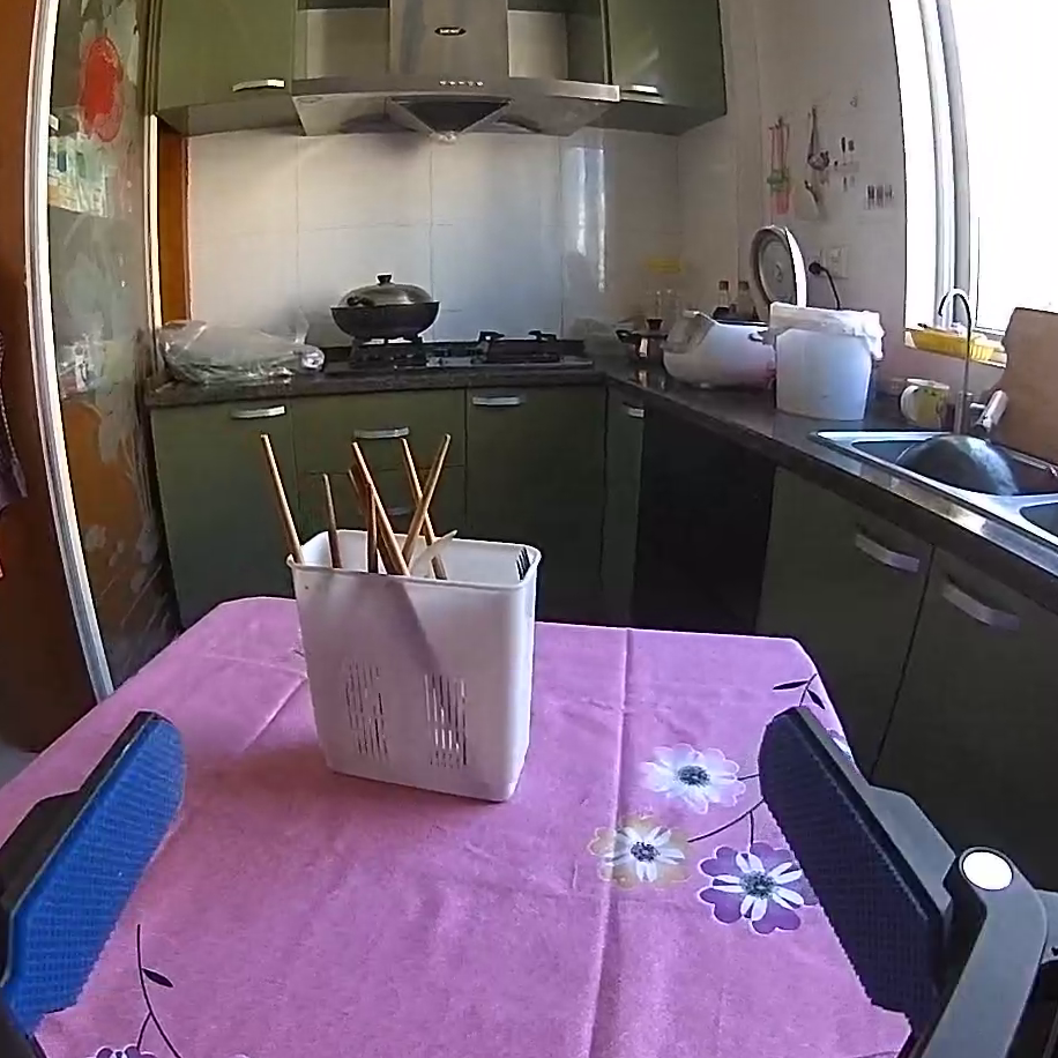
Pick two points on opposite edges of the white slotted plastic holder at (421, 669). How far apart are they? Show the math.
Actual size ≈ 13.9 cm
Edges: (305, 657), (531, 673)
Size in pixels = √((531 - 305)² + (673 - 657)²) = 227 px
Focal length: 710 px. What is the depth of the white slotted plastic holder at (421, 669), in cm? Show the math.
Distance = focal length · actual size / size in pixels = 710 · 13.9 / 227 = 43.5 cm
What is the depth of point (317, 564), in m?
0.44
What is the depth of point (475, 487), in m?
1.99
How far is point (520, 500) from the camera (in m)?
2.02
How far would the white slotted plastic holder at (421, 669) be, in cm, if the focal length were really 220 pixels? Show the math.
Distance = focal length · actual size / size in pixels = 220 · 13.9 / 227 = 13.5 cm
